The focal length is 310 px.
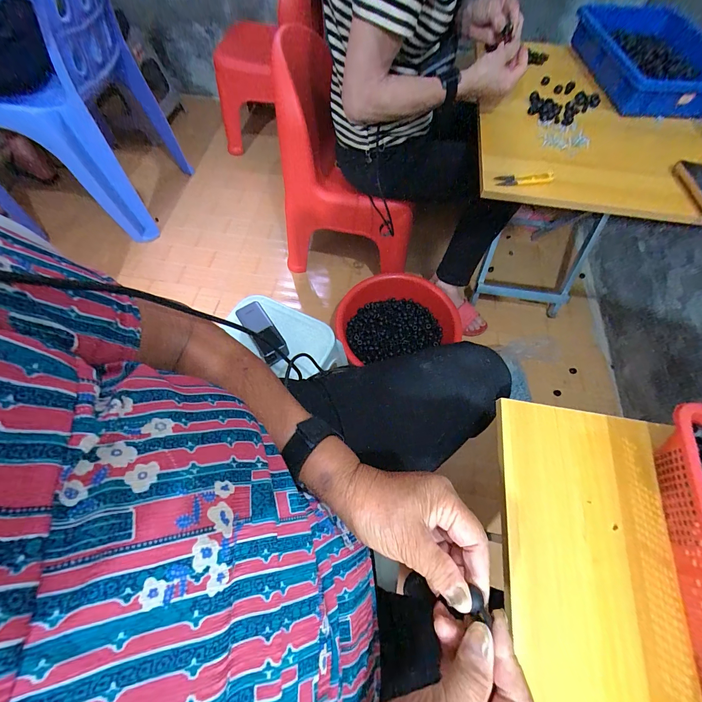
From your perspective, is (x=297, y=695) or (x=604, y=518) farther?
(x=604, y=518)

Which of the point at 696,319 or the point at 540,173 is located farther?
the point at 696,319

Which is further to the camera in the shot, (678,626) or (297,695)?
(678,626)

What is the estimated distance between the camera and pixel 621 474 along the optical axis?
13.71 inches

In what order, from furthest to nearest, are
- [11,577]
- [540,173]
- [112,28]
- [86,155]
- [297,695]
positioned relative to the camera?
[86,155], [112,28], [540,173], [297,695], [11,577]

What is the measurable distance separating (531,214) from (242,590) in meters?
1.36

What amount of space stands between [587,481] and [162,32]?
1666 mm

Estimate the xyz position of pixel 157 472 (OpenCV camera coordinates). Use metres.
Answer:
(-0.093, 0.059, 0.149)

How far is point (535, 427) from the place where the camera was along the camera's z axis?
14.50 inches

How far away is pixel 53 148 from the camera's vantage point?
30.90 inches

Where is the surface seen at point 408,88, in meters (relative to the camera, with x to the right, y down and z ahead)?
(0.108, -0.492, 0.580)

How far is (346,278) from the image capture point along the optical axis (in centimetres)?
110.7

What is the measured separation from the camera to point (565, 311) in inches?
40.78

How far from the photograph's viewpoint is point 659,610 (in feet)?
0.97

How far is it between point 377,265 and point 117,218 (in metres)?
0.87

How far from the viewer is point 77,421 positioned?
0.13 m

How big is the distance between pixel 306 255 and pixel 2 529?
1051 millimetres

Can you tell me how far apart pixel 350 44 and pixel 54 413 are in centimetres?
67.2

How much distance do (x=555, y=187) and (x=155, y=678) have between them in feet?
2.47

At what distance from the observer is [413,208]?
2.881 ft

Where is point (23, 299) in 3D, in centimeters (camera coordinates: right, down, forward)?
(-16.4, -2.5, 15.5)

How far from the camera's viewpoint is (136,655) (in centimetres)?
12.2

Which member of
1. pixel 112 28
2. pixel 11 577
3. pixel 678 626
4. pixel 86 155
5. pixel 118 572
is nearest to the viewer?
pixel 11 577
